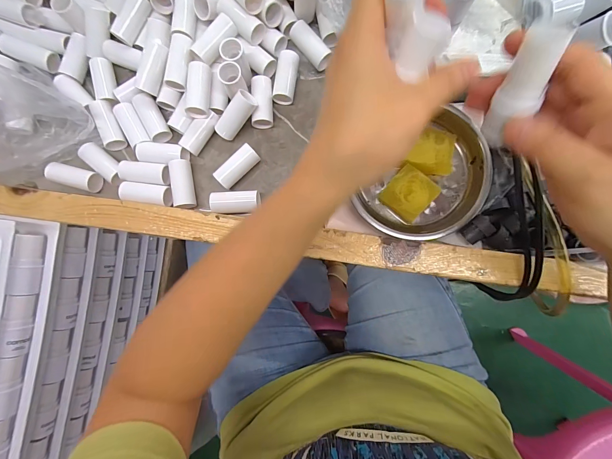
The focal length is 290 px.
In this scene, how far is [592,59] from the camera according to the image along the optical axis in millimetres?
156

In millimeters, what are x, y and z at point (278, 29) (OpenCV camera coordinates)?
(-28, -200, 291)

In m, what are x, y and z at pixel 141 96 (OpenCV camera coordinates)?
(-0.162, -0.132, 0.287)

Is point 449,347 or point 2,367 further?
point 449,347

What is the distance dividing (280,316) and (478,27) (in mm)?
402

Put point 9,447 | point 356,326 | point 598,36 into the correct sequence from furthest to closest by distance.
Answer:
1. point 356,326
2. point 9,447
3. point 598,36

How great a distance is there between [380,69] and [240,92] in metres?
0.158

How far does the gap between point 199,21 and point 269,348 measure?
392mm

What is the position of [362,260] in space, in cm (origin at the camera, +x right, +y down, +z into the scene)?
(5.1, 2.8, 26.3)

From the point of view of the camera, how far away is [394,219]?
283mm

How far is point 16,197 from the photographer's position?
0.281 meters

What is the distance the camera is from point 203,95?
273 millimetres

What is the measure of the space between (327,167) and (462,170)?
0.187 metres

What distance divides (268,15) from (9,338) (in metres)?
0.387

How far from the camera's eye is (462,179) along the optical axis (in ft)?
0.925

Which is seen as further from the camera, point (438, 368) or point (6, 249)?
point (438, 368)

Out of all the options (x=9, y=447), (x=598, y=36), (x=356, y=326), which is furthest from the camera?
(x=356, y=326)

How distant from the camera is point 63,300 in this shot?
1.044 feet

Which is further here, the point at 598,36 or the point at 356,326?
the point at 356,326

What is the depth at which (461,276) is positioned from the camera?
25.7 centimetres

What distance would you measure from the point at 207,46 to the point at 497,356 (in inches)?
41.17

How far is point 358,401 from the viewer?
0.979 feet

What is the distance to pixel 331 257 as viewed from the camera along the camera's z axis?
0.265 metres
